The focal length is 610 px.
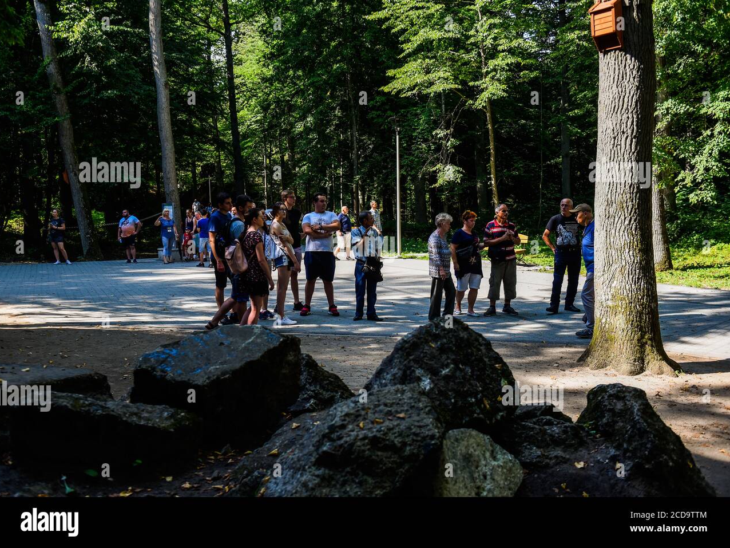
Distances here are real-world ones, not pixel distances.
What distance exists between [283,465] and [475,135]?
3092 cm

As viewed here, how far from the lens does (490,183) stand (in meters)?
34.5

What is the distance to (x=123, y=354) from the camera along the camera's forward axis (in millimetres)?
7931

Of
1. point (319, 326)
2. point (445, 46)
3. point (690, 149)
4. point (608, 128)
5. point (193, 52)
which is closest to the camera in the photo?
point (608, 128)

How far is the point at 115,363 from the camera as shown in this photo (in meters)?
7.47

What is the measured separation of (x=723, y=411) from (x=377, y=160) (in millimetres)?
28043

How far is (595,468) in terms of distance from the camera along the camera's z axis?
4007mm

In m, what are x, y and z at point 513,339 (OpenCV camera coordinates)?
(2.24, 0.99, 9.14)

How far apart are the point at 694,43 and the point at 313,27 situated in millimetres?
18891

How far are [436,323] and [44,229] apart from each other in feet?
98.6

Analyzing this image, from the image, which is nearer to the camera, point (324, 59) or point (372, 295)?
point (372, 295)

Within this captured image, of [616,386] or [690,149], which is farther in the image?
[690,149]

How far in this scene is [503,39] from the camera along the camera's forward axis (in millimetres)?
23339

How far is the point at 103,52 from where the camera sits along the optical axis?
25261mm

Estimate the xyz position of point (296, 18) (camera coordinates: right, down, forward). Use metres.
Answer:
(-3.46, -12.95, 30.70)

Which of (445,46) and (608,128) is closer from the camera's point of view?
(608,128)

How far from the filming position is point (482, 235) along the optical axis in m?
30.5

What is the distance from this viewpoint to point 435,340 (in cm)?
477

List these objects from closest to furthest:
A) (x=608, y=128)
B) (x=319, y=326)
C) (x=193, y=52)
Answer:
(x=608, y=128) < (x=319, y=326) < (x=193, y=52)

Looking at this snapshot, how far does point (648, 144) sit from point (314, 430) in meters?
5.57

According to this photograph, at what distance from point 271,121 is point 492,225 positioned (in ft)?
94.2

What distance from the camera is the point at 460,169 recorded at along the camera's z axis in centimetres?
2835

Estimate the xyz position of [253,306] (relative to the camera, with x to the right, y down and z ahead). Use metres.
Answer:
(-1.61, 0.47, 8.72)
